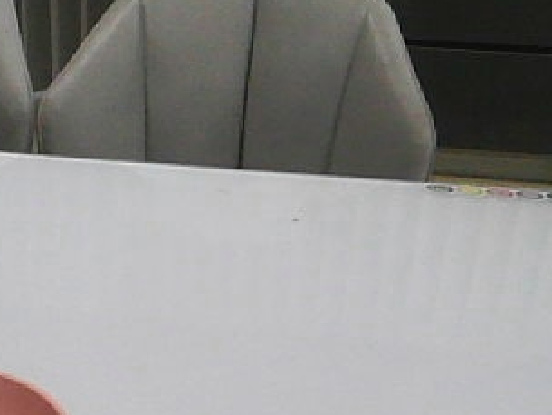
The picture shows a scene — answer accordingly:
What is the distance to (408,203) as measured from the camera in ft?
2.847

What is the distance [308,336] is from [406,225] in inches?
9.66

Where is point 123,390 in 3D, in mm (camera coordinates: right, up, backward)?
(-88, -106, -505)

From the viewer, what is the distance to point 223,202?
0.833m

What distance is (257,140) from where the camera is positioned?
46.22 inches

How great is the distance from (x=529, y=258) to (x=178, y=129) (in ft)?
1.784

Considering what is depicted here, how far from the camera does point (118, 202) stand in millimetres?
811

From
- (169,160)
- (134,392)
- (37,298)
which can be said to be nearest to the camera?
(134,392)

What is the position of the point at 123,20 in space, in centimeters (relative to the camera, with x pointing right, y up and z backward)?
(-19.3, 23.6, -113.5)

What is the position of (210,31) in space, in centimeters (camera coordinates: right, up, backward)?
(-8.5, 22.6, -116.5)

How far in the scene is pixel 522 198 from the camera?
2.969 ft

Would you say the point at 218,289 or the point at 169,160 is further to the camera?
the point at 169,160

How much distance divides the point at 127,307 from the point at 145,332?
41mm

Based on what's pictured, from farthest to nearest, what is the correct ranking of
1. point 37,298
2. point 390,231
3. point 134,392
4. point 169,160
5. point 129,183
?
point 169,160 → point 129,183 → point 390,231 → point 37,298 → point 134,392

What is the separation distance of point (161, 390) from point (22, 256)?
8.67 inches

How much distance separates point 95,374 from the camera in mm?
519

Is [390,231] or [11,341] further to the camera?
[390,231]

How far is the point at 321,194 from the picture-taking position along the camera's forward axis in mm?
872

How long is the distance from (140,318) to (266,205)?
0.867 feet

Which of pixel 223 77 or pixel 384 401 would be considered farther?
pixel 223 77

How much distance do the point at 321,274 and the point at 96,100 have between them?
0.515 m

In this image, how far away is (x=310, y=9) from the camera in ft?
3.824

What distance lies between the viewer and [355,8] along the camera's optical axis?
1160mm
